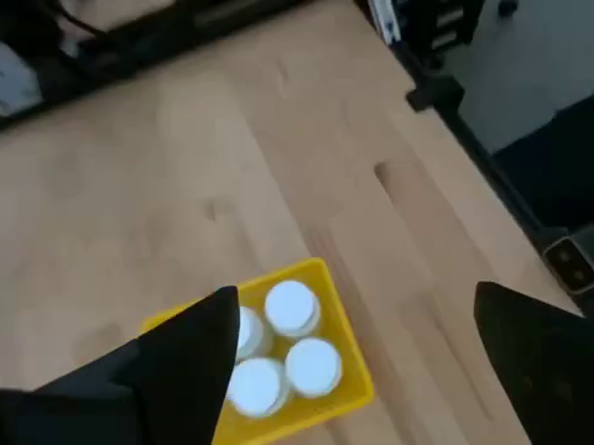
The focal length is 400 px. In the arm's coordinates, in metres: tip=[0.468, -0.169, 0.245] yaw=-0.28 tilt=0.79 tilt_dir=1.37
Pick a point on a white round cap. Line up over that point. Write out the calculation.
White round cap: pixel (312, 364)
Where the gripper would land: (355, 372)
Offset right in the picture ≈ -0.029 m
Offset up in the picture ≈ 0.002 m
Picture right, in the arm's axes = (cos(yaw), sin(yaw)) = (cos(-0.28), sin(-0.28)) = (0.961, -0.276)
Picture up, in the arm's axes = (-sin(yaw), cos(yaw)) = (0.276, 0.961)
Move = offset right × picture right + offset up × picture up = -0.029 × (0.961, -0.276) + 0.002 × (0.276, 0.961) = (-0.027, 0.010) m
New position = tip + move = (0.468, -0.169) + (-0.027, 0.010) = (0.441, -0.159) m
Length of the move = √((-0.027)² + 0.010²) = 0.029 m
Lined up to begin with (within 0.02 m)? 0.029 ≥ 0.02, so no
